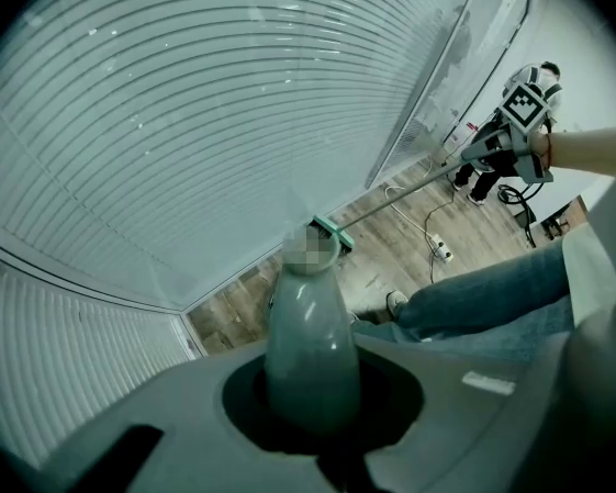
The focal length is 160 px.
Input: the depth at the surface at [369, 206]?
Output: approx. 101.0 cm
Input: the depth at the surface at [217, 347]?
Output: approx. 58.7 cm
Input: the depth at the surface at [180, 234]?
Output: approx. 35.7 cm
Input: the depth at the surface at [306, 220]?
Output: approx. 84.9 cm
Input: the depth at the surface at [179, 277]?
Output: approx. 46.4 cm
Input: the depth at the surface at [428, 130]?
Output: approx. 94.3 cm
